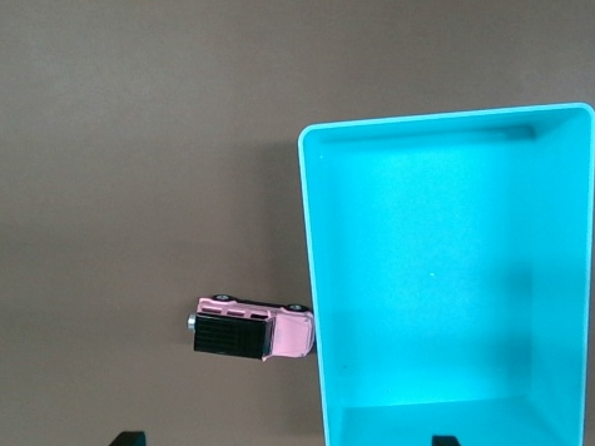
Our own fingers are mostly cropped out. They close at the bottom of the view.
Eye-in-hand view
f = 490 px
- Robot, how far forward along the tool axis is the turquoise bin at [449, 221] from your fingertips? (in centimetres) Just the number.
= 35.5
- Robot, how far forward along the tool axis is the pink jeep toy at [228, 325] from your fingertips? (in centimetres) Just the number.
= 32.6
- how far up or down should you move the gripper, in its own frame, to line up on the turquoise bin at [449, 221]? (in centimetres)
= 6.8 up
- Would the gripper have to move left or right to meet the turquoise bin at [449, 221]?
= right
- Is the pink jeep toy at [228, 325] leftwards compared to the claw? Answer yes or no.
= Yes.
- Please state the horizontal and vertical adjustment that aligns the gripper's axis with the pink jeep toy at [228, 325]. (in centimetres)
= 8.4 left, 3.6 down
